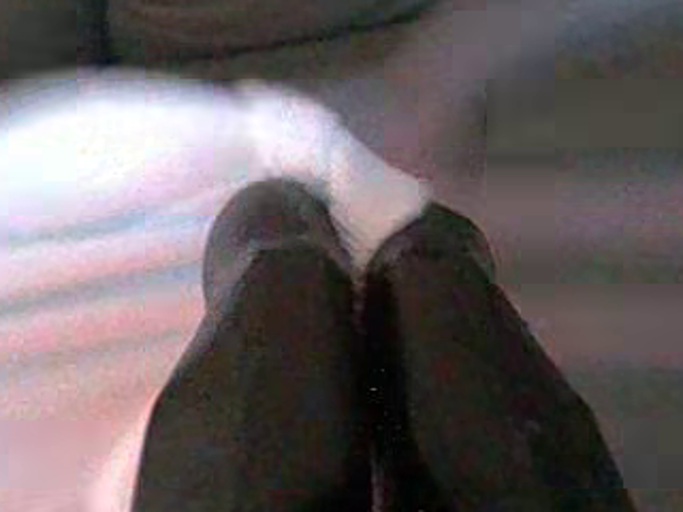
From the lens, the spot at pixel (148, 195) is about 4.3 in away.
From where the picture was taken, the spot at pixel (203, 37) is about 34.8 in away.
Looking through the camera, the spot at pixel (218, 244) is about 3.1 in away.
